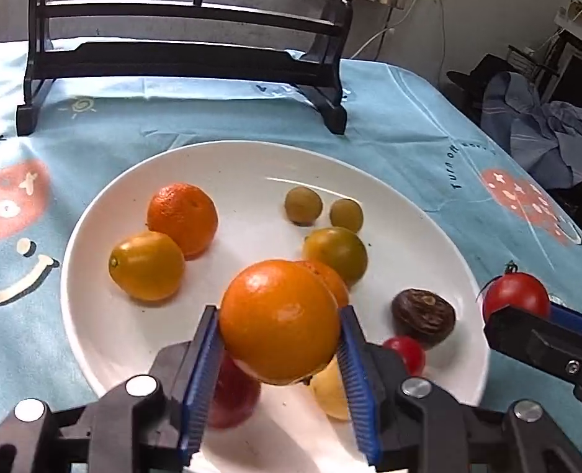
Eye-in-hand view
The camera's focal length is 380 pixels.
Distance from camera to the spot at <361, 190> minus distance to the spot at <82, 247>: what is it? 12.0 centimeters
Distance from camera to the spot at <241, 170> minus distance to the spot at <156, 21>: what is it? -54.9 centimeters
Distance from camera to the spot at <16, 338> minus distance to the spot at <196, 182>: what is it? -11.2 centimeters
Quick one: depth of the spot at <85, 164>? 26.8 centimeters
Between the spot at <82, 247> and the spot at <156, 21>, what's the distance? 89.7 centimeters
